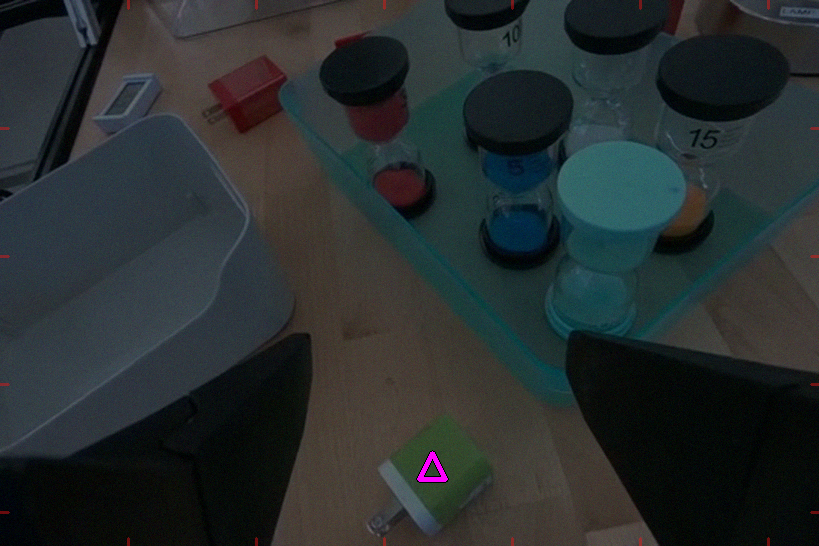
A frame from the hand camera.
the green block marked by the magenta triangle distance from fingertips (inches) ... 4.4
